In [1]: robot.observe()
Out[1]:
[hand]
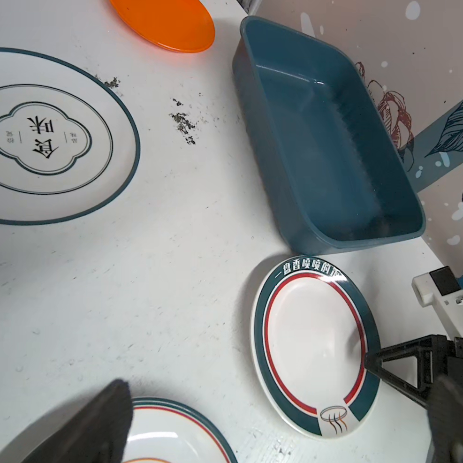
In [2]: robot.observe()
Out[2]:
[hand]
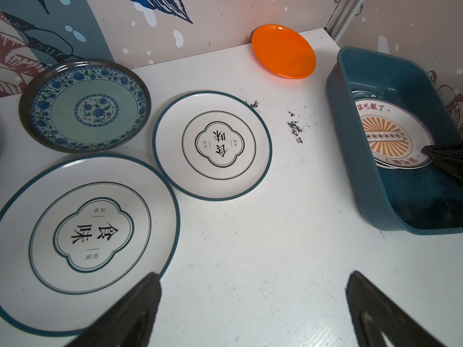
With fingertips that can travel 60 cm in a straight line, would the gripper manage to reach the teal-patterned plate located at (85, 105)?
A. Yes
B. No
A. Yes
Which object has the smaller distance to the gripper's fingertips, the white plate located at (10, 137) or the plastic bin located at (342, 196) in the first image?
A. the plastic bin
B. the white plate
B. the white plate
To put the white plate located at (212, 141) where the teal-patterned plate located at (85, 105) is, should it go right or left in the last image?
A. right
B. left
B. left
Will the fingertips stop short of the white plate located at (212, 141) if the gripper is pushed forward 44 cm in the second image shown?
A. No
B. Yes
A. No
